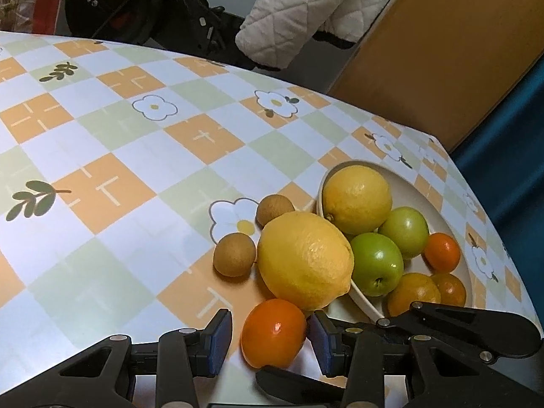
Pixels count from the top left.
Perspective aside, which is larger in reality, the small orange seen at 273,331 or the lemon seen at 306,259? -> lemon
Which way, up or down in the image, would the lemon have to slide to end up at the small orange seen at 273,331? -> down
